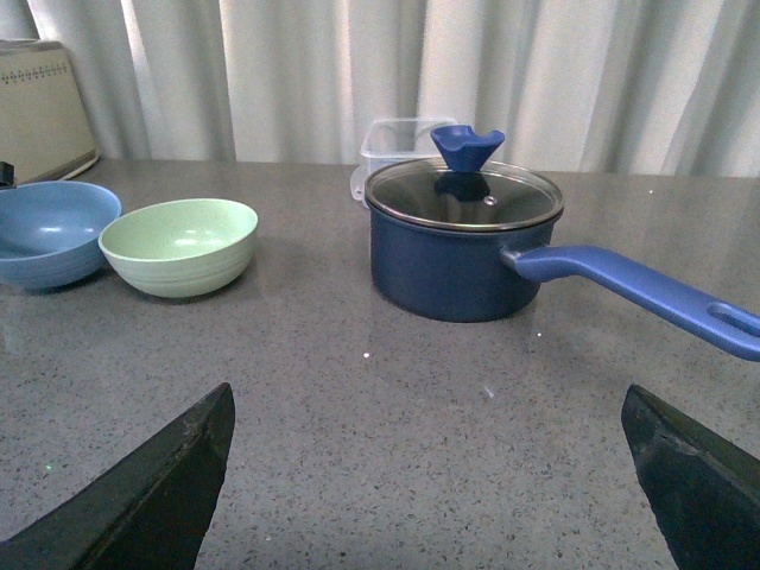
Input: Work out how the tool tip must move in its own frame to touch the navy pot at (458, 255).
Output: right 50 mm; down 85 mm; forward 243 mm
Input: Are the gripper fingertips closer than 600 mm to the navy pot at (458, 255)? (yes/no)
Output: yes
